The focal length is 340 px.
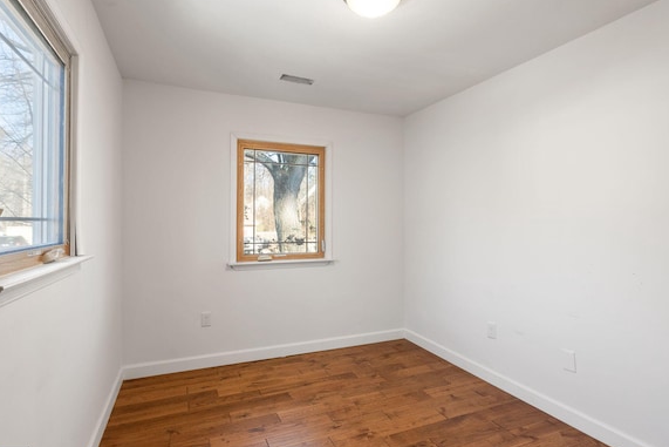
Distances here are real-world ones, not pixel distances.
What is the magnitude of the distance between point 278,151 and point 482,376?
2.68 metres

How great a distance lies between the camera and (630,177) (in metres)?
1.99

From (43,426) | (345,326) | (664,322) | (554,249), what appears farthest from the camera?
(345,326)

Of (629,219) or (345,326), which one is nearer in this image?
(629,219)

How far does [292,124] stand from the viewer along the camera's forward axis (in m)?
3.34

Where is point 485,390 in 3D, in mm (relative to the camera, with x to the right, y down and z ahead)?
(1166, 1287, 2701)

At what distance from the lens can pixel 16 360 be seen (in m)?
0.99

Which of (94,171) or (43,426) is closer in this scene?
(43,426)

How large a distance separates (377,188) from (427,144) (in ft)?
2.18

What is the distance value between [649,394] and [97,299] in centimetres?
312

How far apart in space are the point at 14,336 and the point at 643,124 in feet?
9.59

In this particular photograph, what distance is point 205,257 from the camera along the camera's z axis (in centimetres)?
301

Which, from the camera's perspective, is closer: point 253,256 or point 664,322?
point 664,322

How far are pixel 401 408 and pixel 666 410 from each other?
141 centimetres

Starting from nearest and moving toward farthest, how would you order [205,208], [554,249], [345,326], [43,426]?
1. [43,426]
2. [554,249]
3. [205,208]
4. [345,326]

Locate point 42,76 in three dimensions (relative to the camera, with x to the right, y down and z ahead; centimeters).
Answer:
(-112, -56, 129)

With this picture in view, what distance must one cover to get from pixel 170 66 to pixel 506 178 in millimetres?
2703

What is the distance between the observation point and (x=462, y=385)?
109 inches

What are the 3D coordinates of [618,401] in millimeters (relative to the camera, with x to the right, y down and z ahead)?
(1632, 1027, 2039)

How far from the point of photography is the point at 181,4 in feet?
6.02

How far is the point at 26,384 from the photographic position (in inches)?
41.1

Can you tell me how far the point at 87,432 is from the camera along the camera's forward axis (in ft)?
5.65

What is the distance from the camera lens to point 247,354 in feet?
10.3
